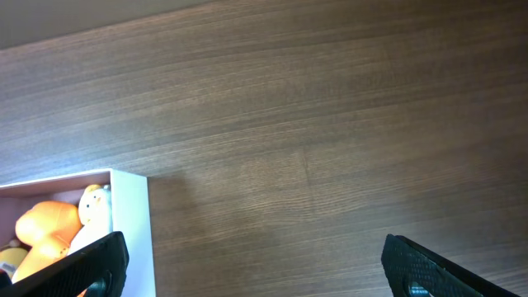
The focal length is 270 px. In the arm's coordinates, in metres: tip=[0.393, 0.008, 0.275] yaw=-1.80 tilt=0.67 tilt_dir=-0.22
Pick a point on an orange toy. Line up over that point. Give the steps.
Orange toy: pixel (48, 225)
Going straight down, the gripper lands at: (263, 221)
Gap right in the picture ≈ -0.266 m
Gap up in the picture ≈ -0.007 m
Picture right, in the arm's axes = (cos(yaw), sin(yaw)) = (cos(-1.80), sin(-1.80)) = (-0.227, -0.974)
Picture up, in the arm's axes = (-sin(yaw), cos(yaw)) = (0.974, -0.227)
Move = gap right × picture right + gap up × picture up = -0.266 × (-0.227, -0.974) + (-0.007) × (0.974, -0.227) = (0.054, 0.261) m
Target = tip + move = (0.393, 0.008) + (0.054, 0.261) = (0.447, 0.269) m
Length of the move = √(0.054² + 0.261²) = 0.267 m
Lined up before moving (within 0.02 m)? 0.267 ≥ 0.02, so no
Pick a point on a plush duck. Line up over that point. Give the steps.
Plush duck: pixel (96, 199)
Going straight down, the gripper lands at: (263, 221)
Gap right in the picture ≈ -0.223 m
Gap up in the picture ≈ 0.027 m
Picture right, in the arm's axes = (cos(yaw), sin(yaw)) = (cos(-1.80), sin(-1.80)) = (-0.227, -0.974)
Picture up, in the arm's axes = (-sin(yaw), cos(yaw)) = (0.974, -0.227)
Move = gap right × picture right + gap up × picture up = -0.223 × (-0.227, -0.974) + 0.027 × (0.974, -0.227) = (0.077, 0.211) m
Target = tip + move = (0.393, 0.008) + (0.077, 0.211) = (0.470, 0.219) m
Length of the move = √(0.077² + 0.211²) = 0.225 m
Lined up before moving (within 0.02 m)? 0.225 ≥ 0.02, so no
